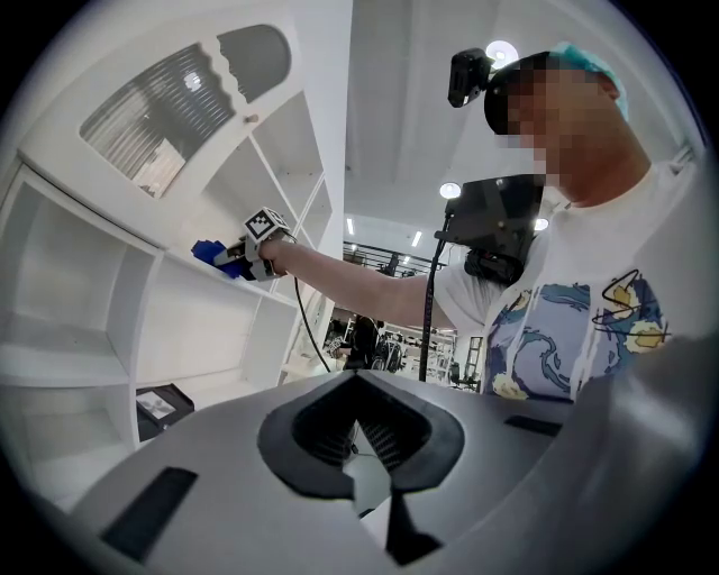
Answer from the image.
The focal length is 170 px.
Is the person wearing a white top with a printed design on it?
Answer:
Yes, it has a colourful print.
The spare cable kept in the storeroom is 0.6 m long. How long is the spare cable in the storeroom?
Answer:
0.6 m
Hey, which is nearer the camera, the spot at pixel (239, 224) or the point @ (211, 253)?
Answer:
The point @ (211, 253).
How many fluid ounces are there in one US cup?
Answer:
8 fluid ounces
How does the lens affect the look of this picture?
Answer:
The wide fisheye lens bends straight lines and leaves the corners dark.
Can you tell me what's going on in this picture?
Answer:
A person with head-mounted gear reaches a hand-held device with a blue tip toward a white shelving unit, seen past a dark gripper in the foreground.
